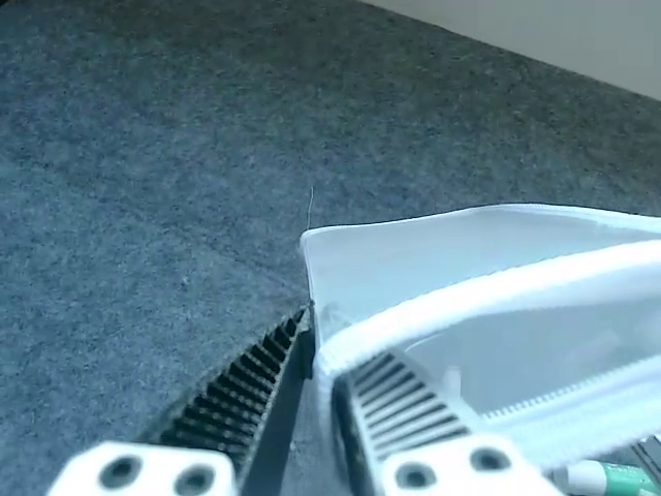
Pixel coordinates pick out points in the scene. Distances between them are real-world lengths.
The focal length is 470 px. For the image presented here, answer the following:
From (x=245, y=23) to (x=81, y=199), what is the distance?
22.2cm

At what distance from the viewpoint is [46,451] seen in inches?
10.93

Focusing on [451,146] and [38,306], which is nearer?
[38,306]

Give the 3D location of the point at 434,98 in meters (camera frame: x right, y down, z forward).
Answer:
(0.091, -0.129, 0.407)

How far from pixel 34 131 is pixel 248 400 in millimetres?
380

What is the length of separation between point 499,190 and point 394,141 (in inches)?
3.65

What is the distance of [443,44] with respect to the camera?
435mm

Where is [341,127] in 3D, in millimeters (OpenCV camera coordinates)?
(10, -99, 389)

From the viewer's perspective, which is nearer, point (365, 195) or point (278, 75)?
point (365, 195)

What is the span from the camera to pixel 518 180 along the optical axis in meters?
0.373

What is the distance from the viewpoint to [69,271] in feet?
1.074

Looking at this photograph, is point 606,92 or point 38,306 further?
point 606,92

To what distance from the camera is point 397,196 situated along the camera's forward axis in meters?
0.362

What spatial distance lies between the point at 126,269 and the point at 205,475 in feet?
0.936

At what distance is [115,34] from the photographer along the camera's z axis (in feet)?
1.400

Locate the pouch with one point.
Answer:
(465, 269)

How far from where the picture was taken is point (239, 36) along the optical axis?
0.431 meters

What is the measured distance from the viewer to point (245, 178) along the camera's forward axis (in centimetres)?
36.5
